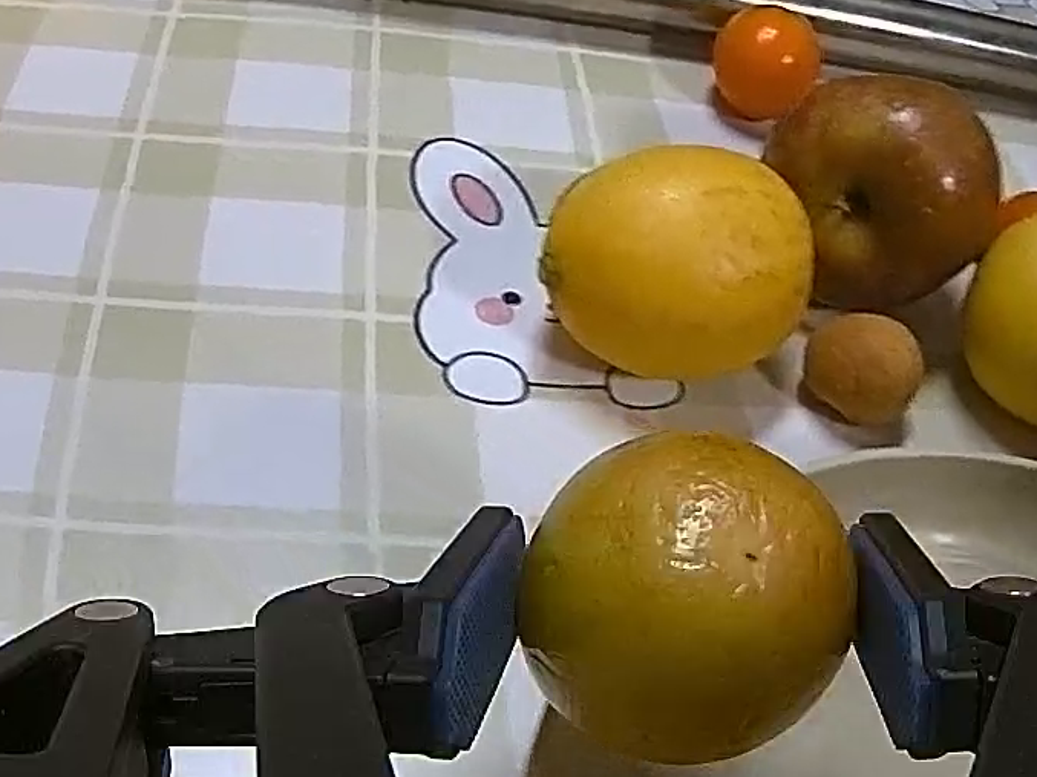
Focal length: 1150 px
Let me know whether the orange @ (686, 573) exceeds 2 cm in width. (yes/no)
Yes
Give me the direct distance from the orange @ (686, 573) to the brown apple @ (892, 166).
17.3 cm
